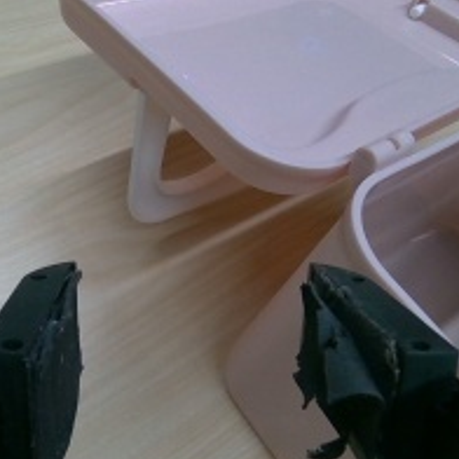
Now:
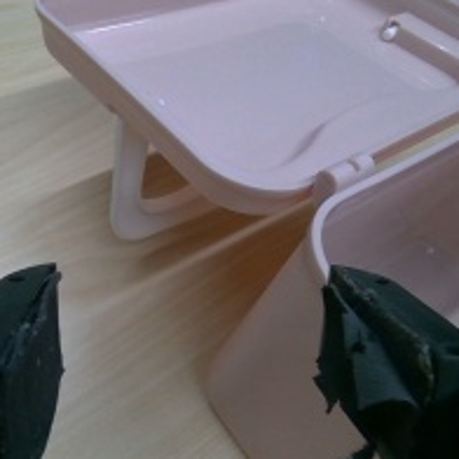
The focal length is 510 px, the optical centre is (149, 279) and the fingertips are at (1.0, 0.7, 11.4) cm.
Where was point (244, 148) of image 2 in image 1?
[272, 126]
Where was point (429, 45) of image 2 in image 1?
out of view
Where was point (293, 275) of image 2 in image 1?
[329, 256]
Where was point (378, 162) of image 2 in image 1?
[417, 140]
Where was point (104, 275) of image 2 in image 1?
[119, 258]
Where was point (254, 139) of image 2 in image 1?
[281, 117]
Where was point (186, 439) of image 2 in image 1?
[203, 427]
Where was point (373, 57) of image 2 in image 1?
[400, 36]
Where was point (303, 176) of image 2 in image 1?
[338, 155]
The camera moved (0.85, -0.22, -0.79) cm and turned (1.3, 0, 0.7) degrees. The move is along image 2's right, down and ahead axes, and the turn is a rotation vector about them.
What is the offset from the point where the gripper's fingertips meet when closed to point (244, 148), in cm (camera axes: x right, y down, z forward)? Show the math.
In image 1: (272, 126)
Lens distortion: small
Without the rotation = (272, 126) rotated by (-1.3, 0, -0.7) degrees = (269, 137)
Shift in x = 269 - 244 = 25 px
Pixels from centre = 269 - 149 = 120 px
Depth = (focal length * move right - pixels from centre * move ahead) / shift = (510 * 0.85 - 120 * (-0.79)) / 25 = (433.5 - (-94.8)) / 25 = 528.3 / 25 = 21.1 cm
Right of the camera = (x - centre x) * depth / focal length = (244 - 149) * 21.1 / 510 = 3.9 cm
Down from the camera = (y - centre y) * depth / focal length = (148 - 279) * 21.1 / 510 = -5.4 cm
Offset = (right, down, depth) - fingertips = (3.9, -5.4, 21.1) - (1.0, 0.7, 11.4) = (2.9, -6.1, 9.7) cm
If I closed now, would that point be between the fingertips? no
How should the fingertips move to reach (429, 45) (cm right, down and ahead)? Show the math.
In image 1: out of view, so can't triangulate
Estimated depth: about 27.5 cm
Right of the camera: about 15.3 cm
Down from the camera: about -12.7 cm
Offset = (right, down, depth) - fingertips = (15.3, -12.7, 27.5) - (1.0, 0.7, 11.4) = (14.3, -13.4, 16.1) cm
If I closed now, would that point be between the fingertips? no
